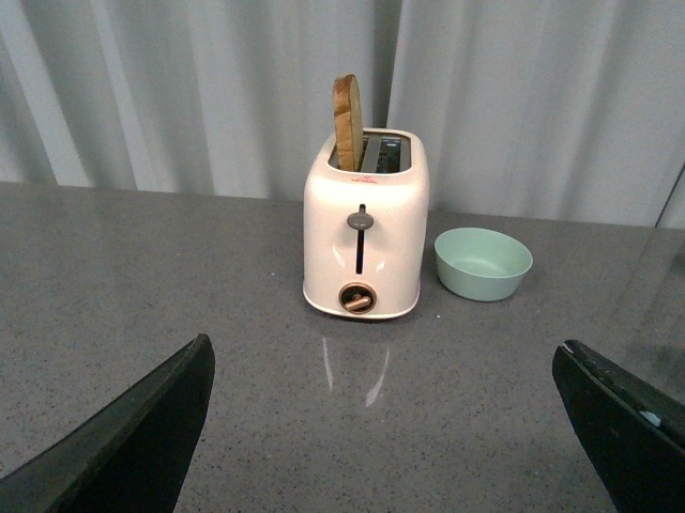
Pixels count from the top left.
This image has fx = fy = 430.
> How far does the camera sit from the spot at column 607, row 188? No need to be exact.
The camera is 69 cm from the spot at column 607, row 188.
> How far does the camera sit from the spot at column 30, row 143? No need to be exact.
The camera is 79 cm from the spot at column 30, row 143.
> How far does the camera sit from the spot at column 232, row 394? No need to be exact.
The camera is 39 cm from the spot at column 232, row 394.
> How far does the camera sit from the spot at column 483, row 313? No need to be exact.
The camera is 50 cm from the spot at column 483, row 313.
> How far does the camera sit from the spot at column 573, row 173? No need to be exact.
The camera is 68 cm from the spot at column 573, row 173.
